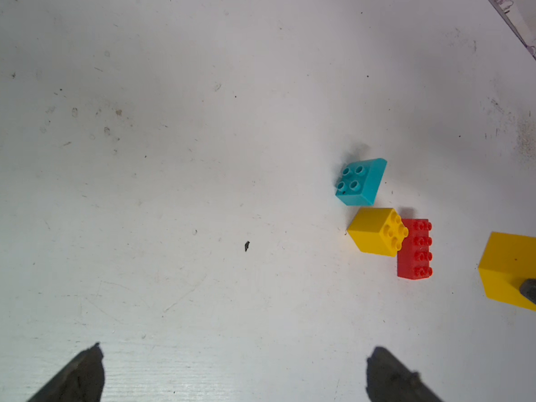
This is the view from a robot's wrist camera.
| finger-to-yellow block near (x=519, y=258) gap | 8 inches |
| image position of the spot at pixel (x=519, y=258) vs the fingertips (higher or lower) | higher |
